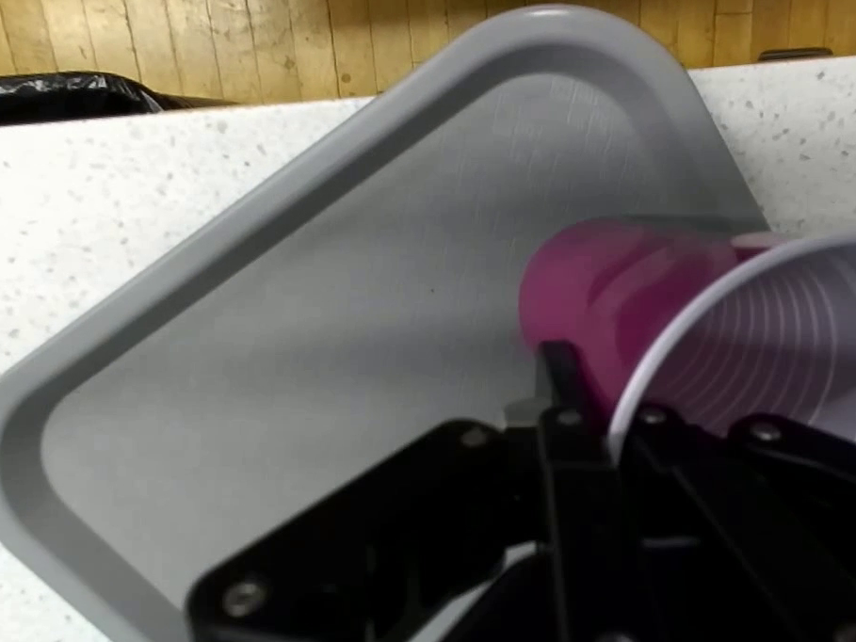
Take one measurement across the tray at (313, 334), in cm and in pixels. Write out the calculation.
Actual size ≈ 30.2 cm
Edge pixels: (28, 566), (686, 76)
Size in pixels = √((686 - 28)² + (566 - 76)²) = 820 px
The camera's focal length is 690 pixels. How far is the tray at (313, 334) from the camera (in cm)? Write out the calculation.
Depth = focal length · actual size / size in pixels = 690 · 30.2 / 820 = 25.4 cm
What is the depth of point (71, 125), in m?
0.234
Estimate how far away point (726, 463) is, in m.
0.104
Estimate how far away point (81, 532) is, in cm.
27.9
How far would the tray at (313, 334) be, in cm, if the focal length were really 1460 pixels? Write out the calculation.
Depth = focal length · actual size / size in pixels = 1460 · 30.2 / 820 = 53.8 cm
